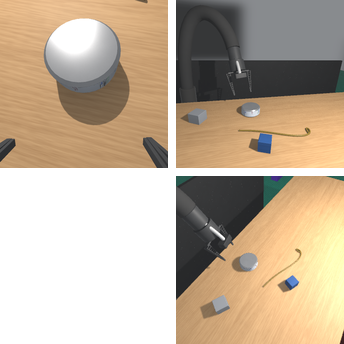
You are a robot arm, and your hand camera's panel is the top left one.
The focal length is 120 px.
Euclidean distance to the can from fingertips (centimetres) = 8.3
